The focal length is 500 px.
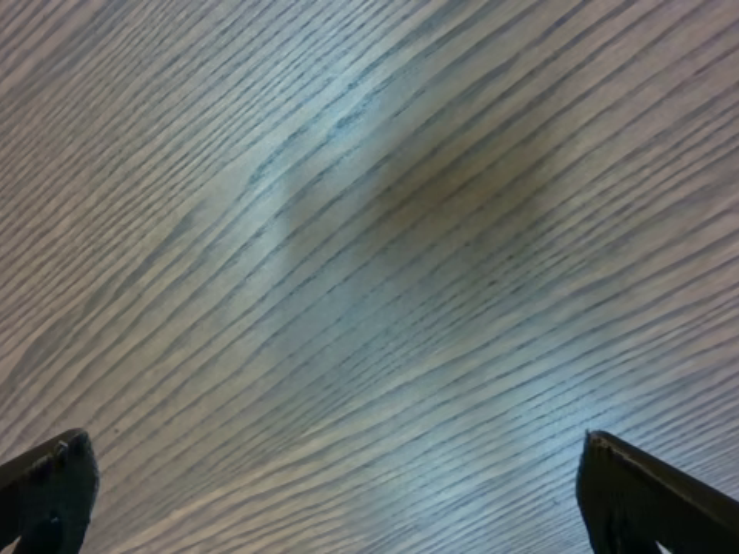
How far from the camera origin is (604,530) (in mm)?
89

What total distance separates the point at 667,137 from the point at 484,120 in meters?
0.071

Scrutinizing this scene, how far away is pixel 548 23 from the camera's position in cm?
19.3

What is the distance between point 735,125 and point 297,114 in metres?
0.171

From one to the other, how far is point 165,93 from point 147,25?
2.7 centimetres

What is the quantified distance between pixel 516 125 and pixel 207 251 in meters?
0.144

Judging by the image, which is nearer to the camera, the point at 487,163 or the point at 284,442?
the point at 487,163

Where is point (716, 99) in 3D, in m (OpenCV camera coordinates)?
(0.132, -0.068, 0.199)

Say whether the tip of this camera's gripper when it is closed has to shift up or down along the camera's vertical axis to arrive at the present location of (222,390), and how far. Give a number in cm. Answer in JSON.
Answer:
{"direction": "down", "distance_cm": 2.2}

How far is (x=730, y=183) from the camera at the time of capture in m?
0.207

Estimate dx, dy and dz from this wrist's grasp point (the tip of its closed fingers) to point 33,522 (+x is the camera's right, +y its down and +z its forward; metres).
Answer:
(-0.045, 0.004, -0.022)

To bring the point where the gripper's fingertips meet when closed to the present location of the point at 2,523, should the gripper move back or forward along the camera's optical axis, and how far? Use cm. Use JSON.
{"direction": "back", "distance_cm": 2.9}

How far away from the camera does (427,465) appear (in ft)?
0.828

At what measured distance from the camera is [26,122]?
0.213m

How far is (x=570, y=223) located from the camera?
0.215 metres

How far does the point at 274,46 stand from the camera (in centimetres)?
20.0

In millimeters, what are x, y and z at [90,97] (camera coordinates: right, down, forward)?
(-122, -78, 208)

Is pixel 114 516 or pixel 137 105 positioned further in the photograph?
pixel 114 516

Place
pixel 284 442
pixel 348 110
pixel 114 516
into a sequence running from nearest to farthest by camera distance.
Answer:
pixel 348 110
pixel 284 442
pixel 114 516

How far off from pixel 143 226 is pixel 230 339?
0.218ft

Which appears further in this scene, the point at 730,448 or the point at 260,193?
the point at 730,448

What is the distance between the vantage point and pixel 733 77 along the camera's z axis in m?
0.196

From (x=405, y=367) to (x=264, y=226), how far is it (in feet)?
0.304

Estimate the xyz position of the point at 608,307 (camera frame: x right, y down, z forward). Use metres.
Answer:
(0.104, 0.013, 0.225)

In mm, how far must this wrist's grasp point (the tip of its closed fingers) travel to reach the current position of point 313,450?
169

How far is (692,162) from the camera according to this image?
8.10 inches

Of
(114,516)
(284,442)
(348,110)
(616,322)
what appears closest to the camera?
(348,110)
